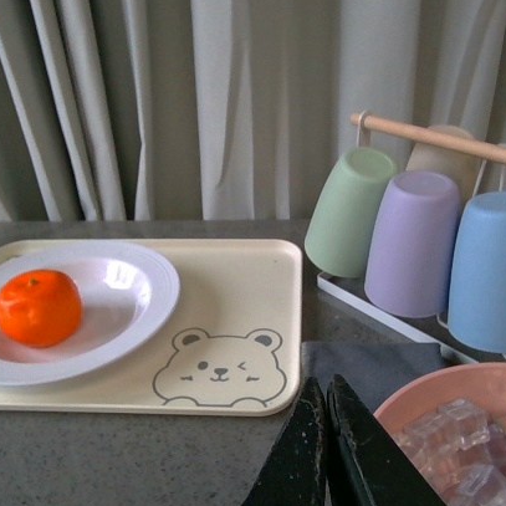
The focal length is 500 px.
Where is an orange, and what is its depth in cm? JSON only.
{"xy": [37, 307], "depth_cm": 43.4}
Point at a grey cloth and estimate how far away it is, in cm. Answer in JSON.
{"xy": [377, 369], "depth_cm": 41.4}
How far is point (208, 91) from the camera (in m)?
0.564
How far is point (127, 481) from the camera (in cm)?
34.7
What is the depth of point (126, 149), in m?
0.646
